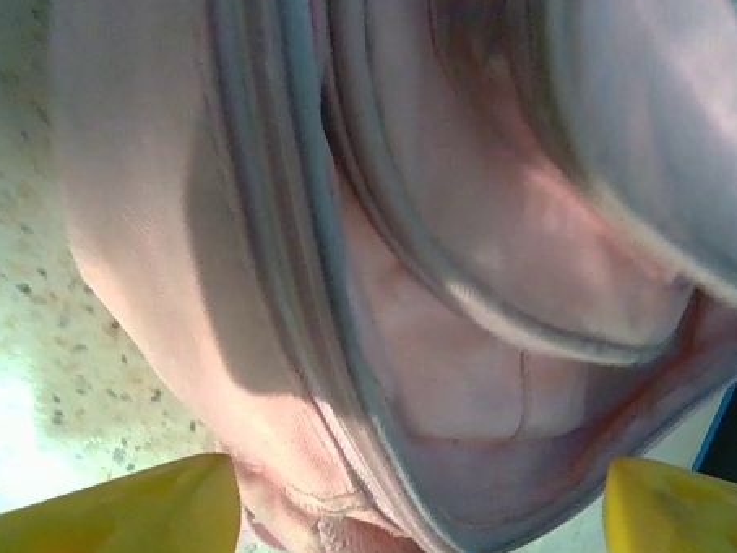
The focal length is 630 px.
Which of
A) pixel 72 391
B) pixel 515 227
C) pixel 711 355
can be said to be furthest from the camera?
pixel 711 355

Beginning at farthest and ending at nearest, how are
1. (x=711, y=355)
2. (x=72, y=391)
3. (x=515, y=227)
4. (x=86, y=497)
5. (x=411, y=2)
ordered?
(x=711, y=355), (x=72, y=391), (x=515, y=227), (x=411, y=2), (x=86, y=497)

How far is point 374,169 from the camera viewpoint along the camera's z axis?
105mm

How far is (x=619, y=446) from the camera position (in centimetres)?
19.8

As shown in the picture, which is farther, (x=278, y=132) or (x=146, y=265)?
(x=146, y=265)

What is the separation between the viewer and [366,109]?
0.099 m

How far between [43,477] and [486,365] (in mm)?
113

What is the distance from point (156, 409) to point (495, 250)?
104mm

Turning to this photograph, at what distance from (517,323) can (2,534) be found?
0.099 metres

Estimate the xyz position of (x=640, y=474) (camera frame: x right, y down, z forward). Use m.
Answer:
(0.035, 0.026, 0.080)

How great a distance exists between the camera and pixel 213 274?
0.100 meters

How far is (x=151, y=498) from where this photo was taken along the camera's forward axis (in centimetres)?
7.8

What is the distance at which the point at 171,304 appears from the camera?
0.111m

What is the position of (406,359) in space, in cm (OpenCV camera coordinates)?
(0.9, 1.8, 14.2)

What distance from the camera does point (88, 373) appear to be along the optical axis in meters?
0.158

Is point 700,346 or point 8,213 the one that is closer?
point 8,213

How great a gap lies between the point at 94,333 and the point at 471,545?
10.4cm

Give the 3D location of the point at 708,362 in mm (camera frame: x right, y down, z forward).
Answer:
(123, 31, 221)

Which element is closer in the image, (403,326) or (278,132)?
(278,132)

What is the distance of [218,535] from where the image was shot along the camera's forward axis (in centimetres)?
8.9

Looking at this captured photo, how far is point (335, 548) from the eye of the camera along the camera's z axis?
0.458ft

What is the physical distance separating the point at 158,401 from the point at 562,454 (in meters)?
0.119

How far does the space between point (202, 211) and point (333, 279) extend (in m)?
0.022
